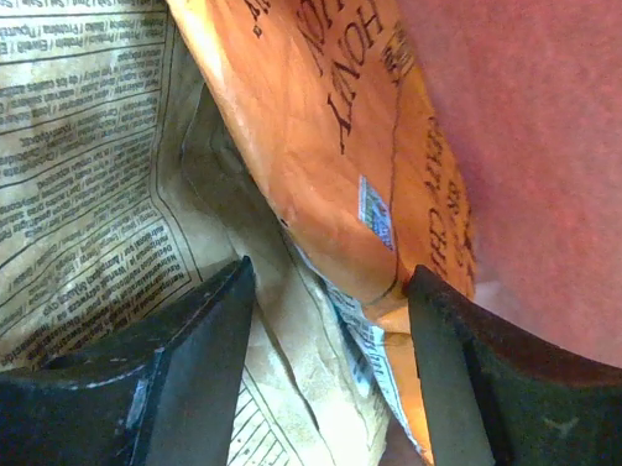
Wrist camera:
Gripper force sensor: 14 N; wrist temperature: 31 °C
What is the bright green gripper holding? The gripper is black, not green; it's at an orange packet.
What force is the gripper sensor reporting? The gripper force sensor is reporting 14 N.
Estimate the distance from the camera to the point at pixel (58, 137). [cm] 9.9 centimeters
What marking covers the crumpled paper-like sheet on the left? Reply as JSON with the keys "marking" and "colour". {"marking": "rows of small printed text", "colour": "dark"}
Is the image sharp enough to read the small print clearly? No, the image is too soft and blurry for the small print to be read clearly.
